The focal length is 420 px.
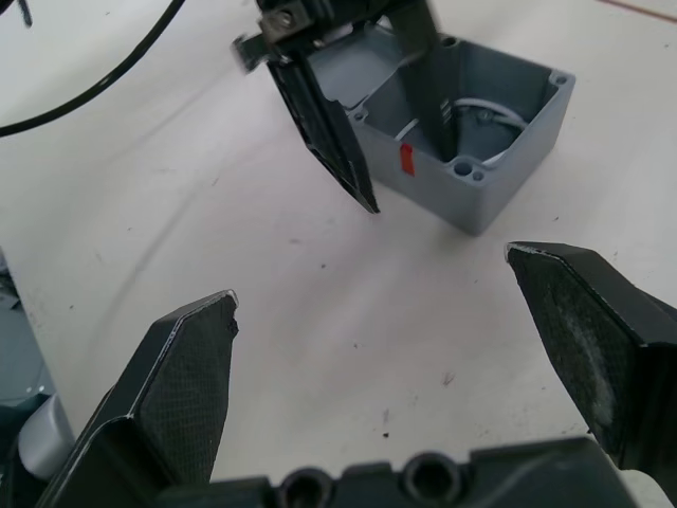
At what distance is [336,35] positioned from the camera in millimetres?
148

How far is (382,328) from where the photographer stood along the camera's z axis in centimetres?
18.0

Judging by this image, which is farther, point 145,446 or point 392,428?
point 392,428

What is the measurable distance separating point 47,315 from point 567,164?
28.2 centimetres

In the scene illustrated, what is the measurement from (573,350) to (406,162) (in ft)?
0.40

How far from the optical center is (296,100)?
163mm

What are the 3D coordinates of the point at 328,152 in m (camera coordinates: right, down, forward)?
(-0.005, -0.042, 0.175)

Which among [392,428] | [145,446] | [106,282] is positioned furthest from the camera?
[106,282]

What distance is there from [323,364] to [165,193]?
0.14m

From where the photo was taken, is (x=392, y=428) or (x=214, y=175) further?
(x=214, y=175)

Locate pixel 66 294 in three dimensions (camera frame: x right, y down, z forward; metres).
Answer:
(-0.148, 0.023, 0.221)

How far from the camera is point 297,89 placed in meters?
0.16

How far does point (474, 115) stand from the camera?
212 mm

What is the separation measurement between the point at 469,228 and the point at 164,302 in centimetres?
15.5

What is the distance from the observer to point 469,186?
164mm

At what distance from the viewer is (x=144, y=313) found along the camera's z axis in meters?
0.21

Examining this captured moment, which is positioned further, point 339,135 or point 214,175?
point 214,175

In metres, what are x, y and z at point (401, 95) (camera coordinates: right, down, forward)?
(0.032, -0.080, 0.211)

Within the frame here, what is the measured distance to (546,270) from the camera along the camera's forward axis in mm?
87

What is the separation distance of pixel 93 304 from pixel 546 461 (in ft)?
0.75

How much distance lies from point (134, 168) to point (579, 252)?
0.26m

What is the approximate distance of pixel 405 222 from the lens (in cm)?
20.4

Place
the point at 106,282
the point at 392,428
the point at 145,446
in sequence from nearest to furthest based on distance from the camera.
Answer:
the point at 145,446 → the point at 392,428 → the point at 106,282
